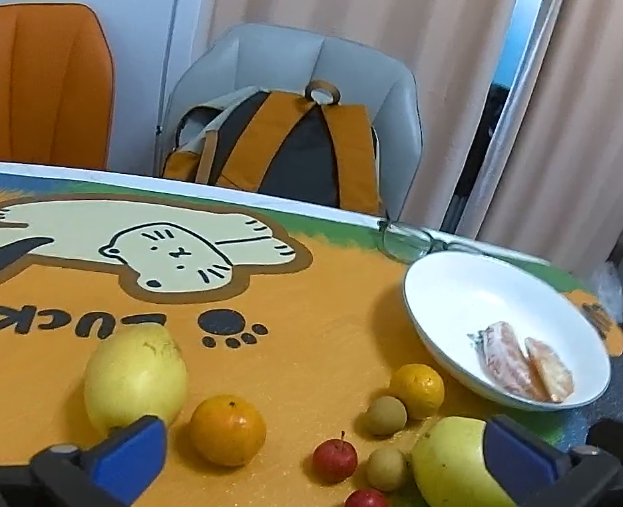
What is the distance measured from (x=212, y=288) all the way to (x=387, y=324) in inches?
6.05

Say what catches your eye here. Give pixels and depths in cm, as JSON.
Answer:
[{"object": "backpack", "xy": [291, 145], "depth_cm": 80.1}, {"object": "peeled mandarin", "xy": [524, 368], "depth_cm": 36.6}, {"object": "white bowl", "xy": [464, 285], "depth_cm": 46.9}, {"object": "orange chair", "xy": [8, 85], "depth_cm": 88.0}]

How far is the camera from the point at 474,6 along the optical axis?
4.682 feet

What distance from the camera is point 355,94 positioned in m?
0.890

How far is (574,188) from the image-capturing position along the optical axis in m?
1.744

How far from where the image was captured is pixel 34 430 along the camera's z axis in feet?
0.829

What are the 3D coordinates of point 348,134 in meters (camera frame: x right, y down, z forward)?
(0.061, -0.199, 0.814)

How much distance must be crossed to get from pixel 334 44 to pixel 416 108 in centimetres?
21.6

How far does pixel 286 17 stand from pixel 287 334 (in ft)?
4.330

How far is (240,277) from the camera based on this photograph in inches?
17.08

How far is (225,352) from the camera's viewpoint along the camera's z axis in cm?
35.1

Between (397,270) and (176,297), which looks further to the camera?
(397,270)

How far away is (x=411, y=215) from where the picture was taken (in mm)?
1799

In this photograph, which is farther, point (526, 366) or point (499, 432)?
point (526, 366)

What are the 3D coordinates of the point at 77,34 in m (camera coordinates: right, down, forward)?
(-0.497, -0.477, 0.900)

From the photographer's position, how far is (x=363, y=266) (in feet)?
1.628

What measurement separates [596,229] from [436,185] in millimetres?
793

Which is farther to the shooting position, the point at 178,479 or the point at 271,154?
the point at 271,154
